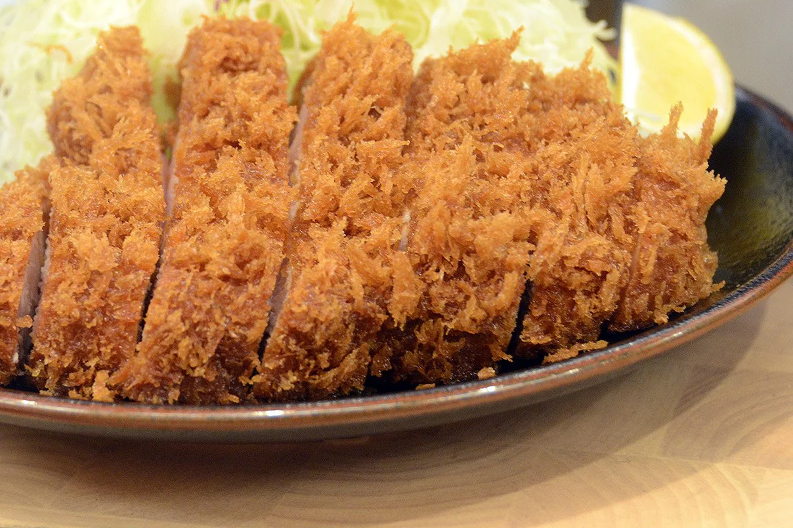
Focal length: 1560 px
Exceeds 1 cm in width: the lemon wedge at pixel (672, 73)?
Yep.
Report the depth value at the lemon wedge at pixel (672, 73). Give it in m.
0.373 m.
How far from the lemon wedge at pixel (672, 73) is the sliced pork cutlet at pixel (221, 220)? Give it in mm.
132 mm.
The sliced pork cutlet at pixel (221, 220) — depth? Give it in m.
0.298 m.
